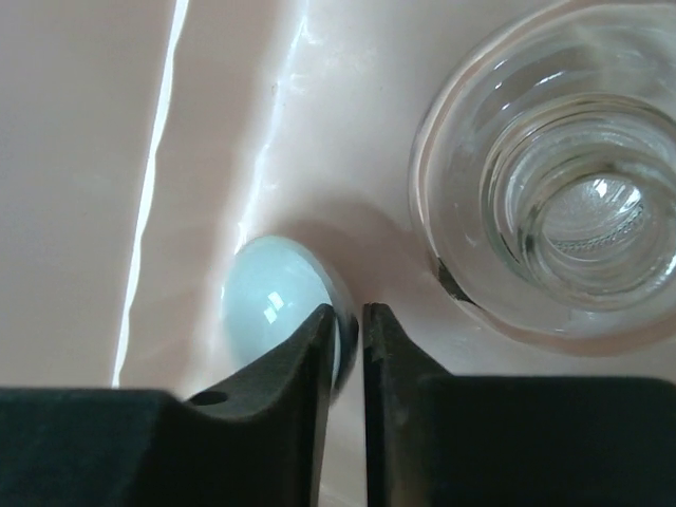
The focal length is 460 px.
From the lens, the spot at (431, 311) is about 16.4 centimeters away.
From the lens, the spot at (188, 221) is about 16.7 centimeters away.
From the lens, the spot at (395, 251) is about 16.3 centimeters away.
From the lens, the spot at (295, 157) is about 16.7 centimeters away.
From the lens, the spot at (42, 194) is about 23.7 centimeters away.
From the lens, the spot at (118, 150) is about 20.7 centimeters away.
